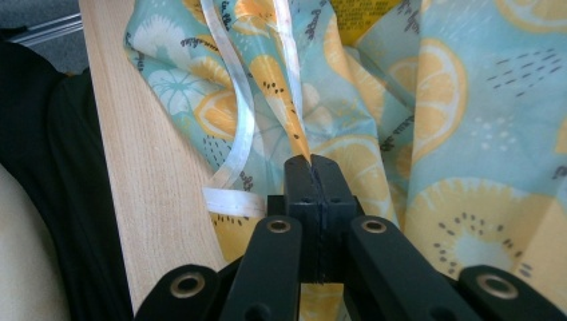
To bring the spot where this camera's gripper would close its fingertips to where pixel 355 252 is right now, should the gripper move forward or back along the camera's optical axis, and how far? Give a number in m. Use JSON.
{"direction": "back", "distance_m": 0.045}

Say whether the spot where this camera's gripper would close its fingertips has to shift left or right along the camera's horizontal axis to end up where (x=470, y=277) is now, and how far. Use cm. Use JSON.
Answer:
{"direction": "right", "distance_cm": 2.7}

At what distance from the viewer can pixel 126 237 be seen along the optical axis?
134mm

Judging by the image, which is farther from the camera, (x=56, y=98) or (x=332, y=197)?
(x=56, y=98)

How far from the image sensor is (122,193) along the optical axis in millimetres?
143

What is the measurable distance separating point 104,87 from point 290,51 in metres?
0.12

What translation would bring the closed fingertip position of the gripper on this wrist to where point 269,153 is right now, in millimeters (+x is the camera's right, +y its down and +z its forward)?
(-15, -10, 10)

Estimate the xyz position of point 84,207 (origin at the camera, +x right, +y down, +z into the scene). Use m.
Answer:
(-0.132, 0.032, 0.193)

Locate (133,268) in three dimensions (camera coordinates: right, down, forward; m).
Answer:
(-0.067, 0.048, 0.128)

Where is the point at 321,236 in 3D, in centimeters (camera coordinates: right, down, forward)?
(1.1, 2.1, 8.1)

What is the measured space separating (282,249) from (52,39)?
137.4 centimetres

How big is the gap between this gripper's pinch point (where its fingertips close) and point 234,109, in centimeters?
5.2

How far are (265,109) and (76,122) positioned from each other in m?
0.17

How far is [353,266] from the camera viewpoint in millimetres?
71

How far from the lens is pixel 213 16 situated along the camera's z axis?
0.14 meters

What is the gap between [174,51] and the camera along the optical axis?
0.500 feet

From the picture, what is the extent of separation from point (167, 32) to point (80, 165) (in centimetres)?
12.1

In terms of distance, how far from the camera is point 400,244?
64 mm

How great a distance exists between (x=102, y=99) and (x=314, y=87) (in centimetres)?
12.4

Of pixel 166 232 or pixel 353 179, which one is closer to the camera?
pixel 353 179

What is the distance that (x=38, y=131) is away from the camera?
212 millimetres

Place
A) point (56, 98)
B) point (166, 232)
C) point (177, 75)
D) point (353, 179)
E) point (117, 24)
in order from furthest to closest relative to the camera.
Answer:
point (56, 98) > point (117, 24) > point (177, 75) > point (166, 232) > point (353, 179)

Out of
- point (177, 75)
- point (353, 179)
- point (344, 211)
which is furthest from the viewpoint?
point (177, 75)

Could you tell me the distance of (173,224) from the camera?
0.446ft

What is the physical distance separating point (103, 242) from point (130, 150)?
0.07 m

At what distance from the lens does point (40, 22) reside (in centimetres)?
108.6
